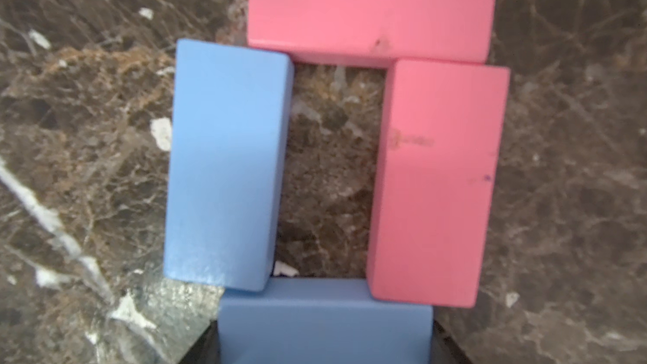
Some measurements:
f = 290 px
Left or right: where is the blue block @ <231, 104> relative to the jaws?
Left.
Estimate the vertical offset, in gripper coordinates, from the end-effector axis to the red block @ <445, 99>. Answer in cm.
Up by 7.0 cm.
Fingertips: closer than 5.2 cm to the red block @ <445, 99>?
No.
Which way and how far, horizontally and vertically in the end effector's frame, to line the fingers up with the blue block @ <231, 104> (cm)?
Left by 2.4 cm / up by 6.9 cm.
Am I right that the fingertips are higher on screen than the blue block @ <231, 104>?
No.
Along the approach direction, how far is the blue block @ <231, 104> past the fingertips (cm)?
1.2 cm.
